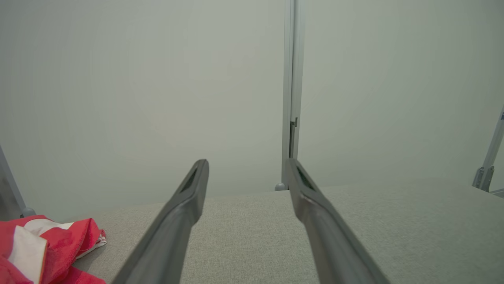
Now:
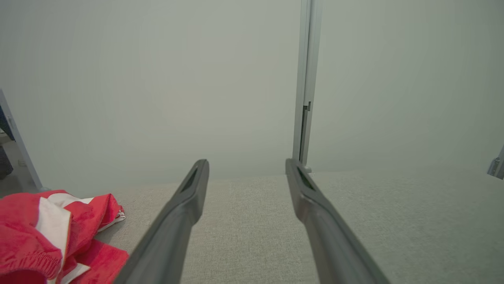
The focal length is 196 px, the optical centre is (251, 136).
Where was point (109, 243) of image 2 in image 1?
[88, 270]
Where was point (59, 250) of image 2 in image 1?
[31, 282]
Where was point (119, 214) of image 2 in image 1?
[100, 239]
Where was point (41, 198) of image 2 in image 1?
[17, 227]
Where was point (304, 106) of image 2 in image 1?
[292, 122]
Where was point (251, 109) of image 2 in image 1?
[239, 126]
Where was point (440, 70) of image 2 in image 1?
[421, 84]
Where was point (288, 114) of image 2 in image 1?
[275, 130]
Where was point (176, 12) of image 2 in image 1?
[164, 33]
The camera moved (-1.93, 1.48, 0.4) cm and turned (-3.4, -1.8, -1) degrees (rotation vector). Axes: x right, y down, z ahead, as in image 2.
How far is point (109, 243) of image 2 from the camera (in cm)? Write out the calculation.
Same point in image 1: (88, 270)
Lens distortion: too large to triangulate
Depth ≈ 28.3 cm
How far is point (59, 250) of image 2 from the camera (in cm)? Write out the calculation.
Same point in image 1: (31, 282)
Lens distortion: too large to triangulate
Depth ≈ 18.9 cm
